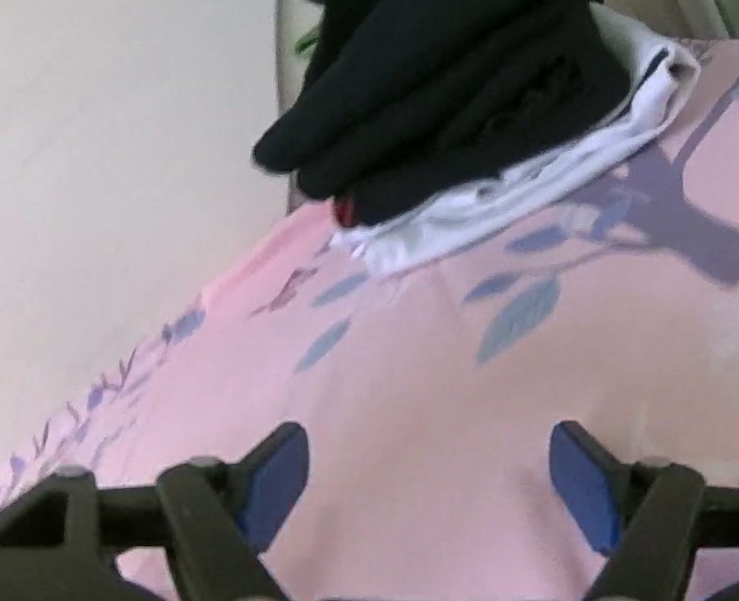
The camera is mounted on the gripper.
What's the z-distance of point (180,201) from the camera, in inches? 20.9 in
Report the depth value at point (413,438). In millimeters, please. 200 mm
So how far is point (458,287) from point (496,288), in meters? 0.025 m
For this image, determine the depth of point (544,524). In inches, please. 5.5 in
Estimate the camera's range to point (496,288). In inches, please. 9.6 in
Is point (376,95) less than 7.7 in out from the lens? No
